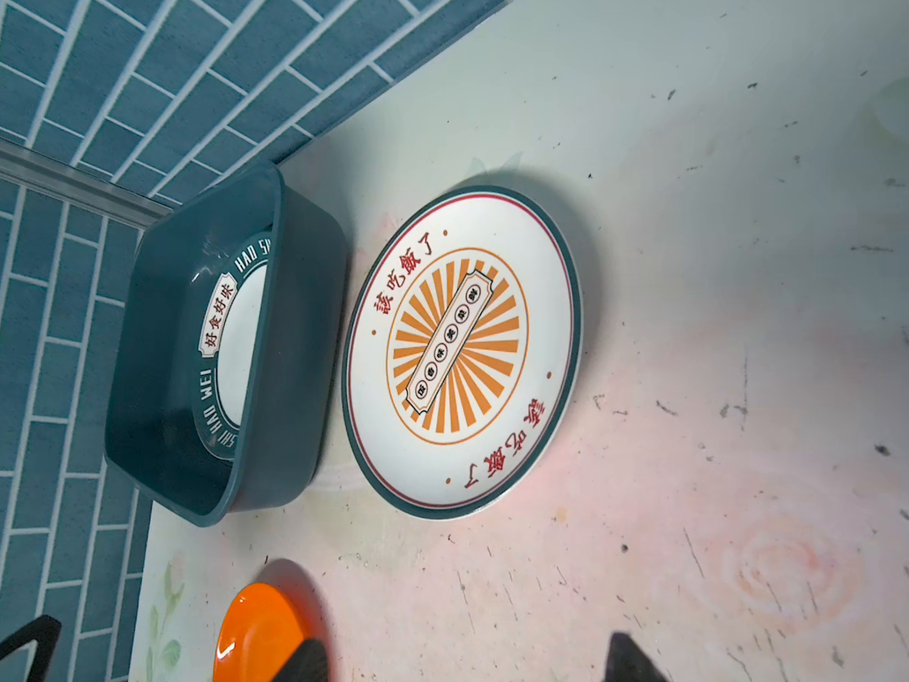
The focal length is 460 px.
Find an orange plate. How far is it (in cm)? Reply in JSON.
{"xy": [264, 631], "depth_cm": 36.3}
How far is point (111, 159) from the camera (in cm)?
54.4
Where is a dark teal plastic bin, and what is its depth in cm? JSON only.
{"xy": [277, 377], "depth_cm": 30.8}
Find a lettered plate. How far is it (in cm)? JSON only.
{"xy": [462, 350], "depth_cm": 27.5}
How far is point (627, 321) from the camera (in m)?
0.216
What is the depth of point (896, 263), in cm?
15.7
